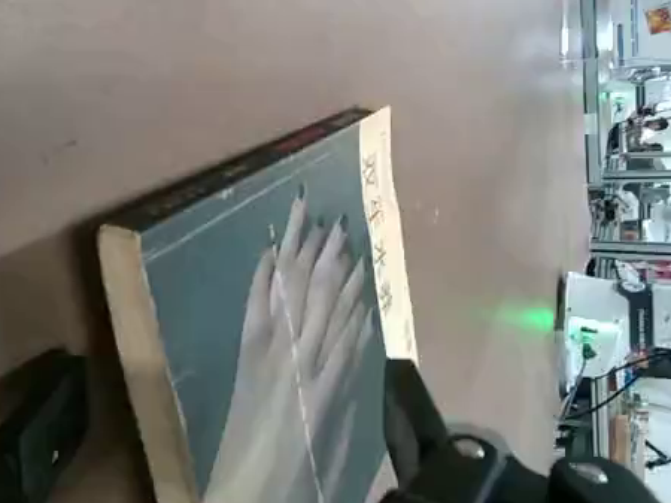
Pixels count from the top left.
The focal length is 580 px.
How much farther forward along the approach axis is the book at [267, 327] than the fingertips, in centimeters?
approximately 3.2 centimeters
